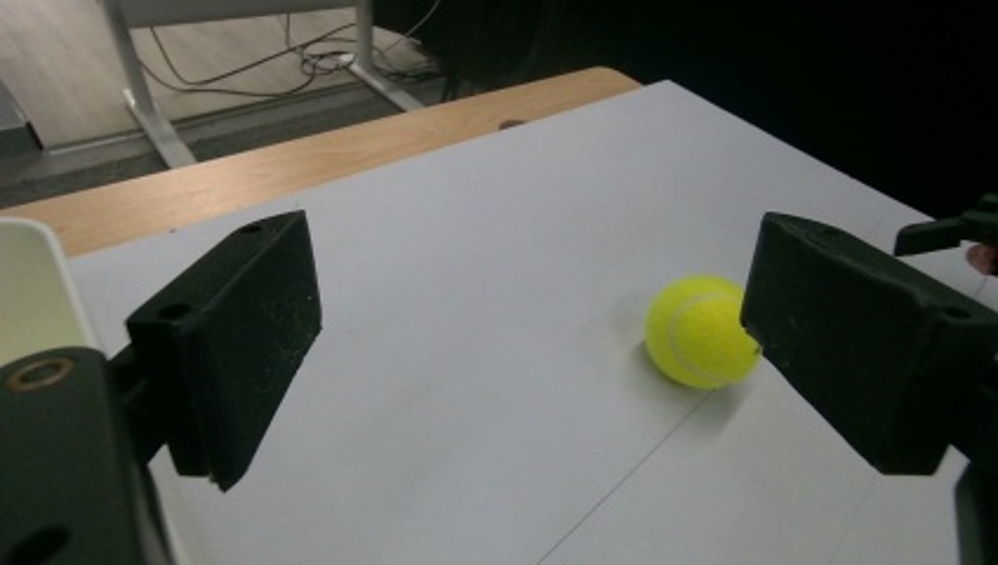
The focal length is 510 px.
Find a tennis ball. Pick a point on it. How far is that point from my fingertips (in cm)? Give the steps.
Where the fingertips would meet: at (521, 260), depth ≈ 10.8 cm
Tennis ball: at (702, 347), depth ≈ 27.4 cm
Ahead = object depth - fingertip depth = 27.4 - 10.8 = 16.6 cm
Right of the fingertips ≈ 10.5 cm
Down from the fingertips ≈ 3.9 cm
Straight-line distance = √(ahead² + right² + down²) = √(16.6² + 10.5² + 3.9²) = 20.0 cm
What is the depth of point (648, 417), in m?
0.294
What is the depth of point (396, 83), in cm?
205.8
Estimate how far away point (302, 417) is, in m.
0.258
